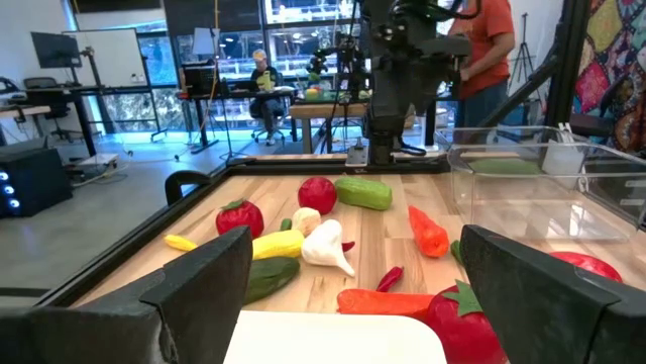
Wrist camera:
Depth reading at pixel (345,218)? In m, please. 0.546 meters
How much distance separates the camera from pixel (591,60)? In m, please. 2.779 meters
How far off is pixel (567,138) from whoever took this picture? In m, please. 0.635 meters
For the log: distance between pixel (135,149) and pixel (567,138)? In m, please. 5.038 meters
